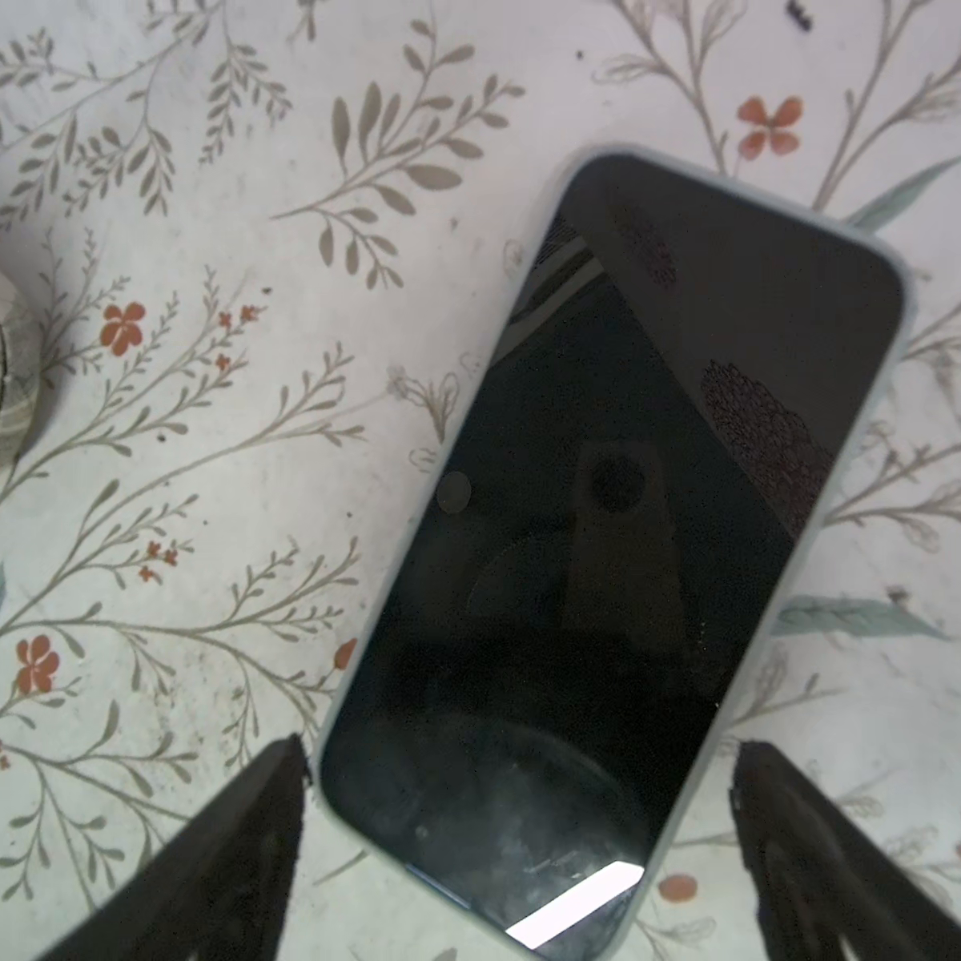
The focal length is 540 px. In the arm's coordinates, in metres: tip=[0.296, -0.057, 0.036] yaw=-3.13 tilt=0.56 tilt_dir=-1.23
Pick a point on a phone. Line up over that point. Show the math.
Phone: pixel (707, 322)
Where the gripper would land: (547, 724)
Gap right in the picture ≈ 0.035 m
Gap up in the picture ≈ 0.081 m
Picture right, in the arm's axes = (cos(yaw), sin(yaw)) = (cos(-3.13), sin(-3.13)) = (-1.000, -0.012)
Picture up, in the arm's axes = (-sin(yaw), cos(yaw)) = (0.012, -1.000)
Move = gap right × picture right + gap up × picture up = 0.035 × (-1.000, -0.012) + 0.081 × (0.012, -1.000) = (-0.034, -0.081) m
New position = tip + move = (0.296, -0.057) + (-0.034, -0.081) = (0.262, -0.138) m
Distance to move = √((-0.034)² + (-0.081)²) = 0.088 m
Lined up already (within 0.02 m)? 0.088 ≥ 0.02, so no
